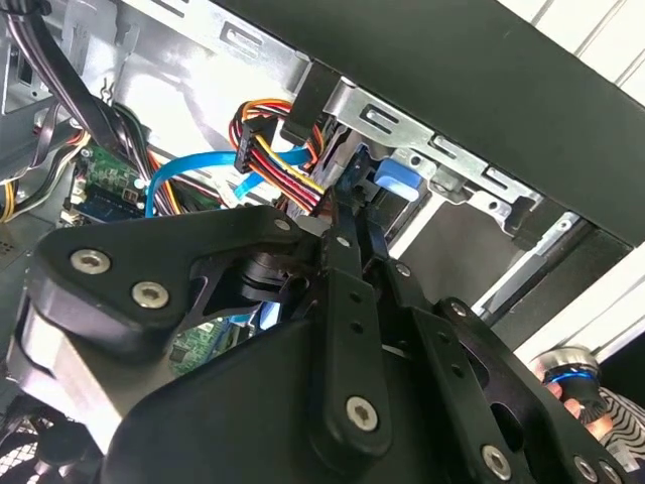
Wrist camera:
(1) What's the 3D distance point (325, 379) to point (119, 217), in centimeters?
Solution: 27.9 centimeters
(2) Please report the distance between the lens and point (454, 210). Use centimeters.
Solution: 25.7 centimeters
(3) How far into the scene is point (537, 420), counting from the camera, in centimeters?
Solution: 9.3 centimeters
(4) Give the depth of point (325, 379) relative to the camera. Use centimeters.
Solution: 6.9 centimeters
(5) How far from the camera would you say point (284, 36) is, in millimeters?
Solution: 109 millimeters
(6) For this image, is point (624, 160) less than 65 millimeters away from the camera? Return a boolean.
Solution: False
